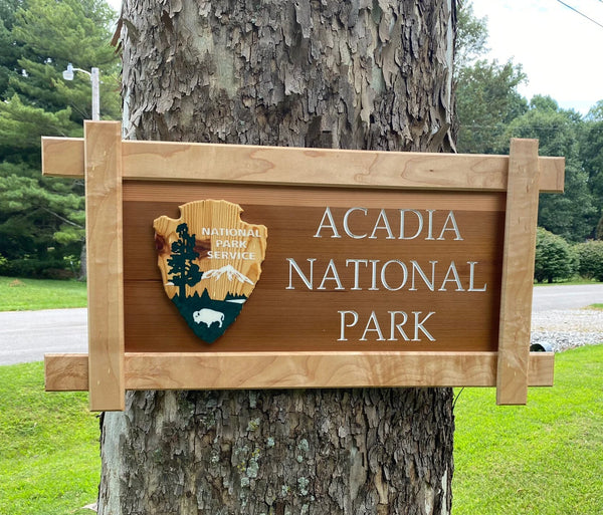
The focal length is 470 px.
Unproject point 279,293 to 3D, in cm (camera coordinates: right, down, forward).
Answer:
(-5, 9, 116)

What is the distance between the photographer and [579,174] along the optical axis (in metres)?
31.3

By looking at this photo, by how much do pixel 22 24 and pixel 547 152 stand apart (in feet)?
97.3

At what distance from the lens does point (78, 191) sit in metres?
17.4

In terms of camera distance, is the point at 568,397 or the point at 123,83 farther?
the point at 568,397

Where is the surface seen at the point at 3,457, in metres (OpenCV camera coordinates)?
(-2.34, 1.57, 3.72)

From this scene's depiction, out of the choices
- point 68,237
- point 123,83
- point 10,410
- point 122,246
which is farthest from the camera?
point 68,237

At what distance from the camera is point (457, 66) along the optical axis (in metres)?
22.6

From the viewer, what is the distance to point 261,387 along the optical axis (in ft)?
3.68

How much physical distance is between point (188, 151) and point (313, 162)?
293mm

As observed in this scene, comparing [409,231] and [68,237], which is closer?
[409,231]

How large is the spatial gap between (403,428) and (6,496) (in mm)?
3056

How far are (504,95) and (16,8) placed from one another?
23.1 meters

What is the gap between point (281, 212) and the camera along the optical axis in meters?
1.15

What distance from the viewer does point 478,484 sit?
3201 millimetres

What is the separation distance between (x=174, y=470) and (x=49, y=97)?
66.0 ft

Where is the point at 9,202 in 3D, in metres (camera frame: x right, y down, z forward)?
(-9.55, -1.81, 15.52)

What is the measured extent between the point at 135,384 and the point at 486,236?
3.08ft

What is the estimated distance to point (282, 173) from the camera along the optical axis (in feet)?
3.70

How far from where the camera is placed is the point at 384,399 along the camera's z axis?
1.23 metres

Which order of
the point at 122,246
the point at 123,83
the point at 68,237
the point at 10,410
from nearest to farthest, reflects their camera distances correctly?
the point at 122,246 < the point at 123,83 < the point at 10,410 < the point at 68,237

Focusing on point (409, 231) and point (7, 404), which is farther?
point (7, 404)

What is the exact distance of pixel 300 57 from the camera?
3.79ft
